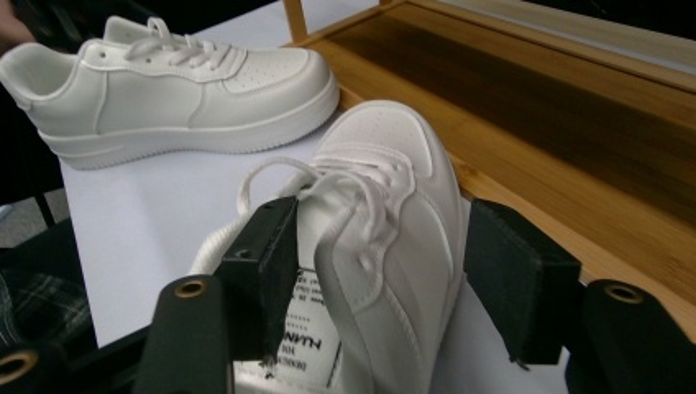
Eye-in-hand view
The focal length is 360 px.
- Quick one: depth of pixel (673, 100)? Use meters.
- 0.278 m
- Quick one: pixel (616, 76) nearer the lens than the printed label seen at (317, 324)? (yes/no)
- No
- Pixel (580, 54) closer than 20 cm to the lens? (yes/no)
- No
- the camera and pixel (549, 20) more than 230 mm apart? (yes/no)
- Yes
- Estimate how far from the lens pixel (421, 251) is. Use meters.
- 0.143 m
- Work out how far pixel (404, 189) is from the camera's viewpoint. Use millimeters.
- 166 mm
